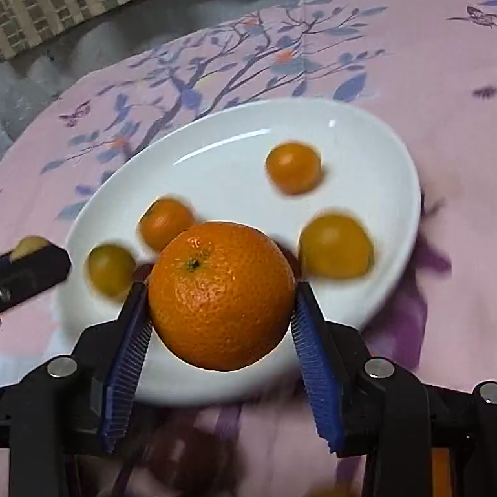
Of the smooth orange fruit at column 221, row 284 and the white oval plate, the camera is closer to the smooth orange fruit.
To grasp the smooth orange fruit at column 221, row 284, the gripper must open about 4 centimetres.
The actual distance between the smooth orange fruit at column 221, row 284 and the white oval plate at column 211, row 161 is close to 25 centimetres.
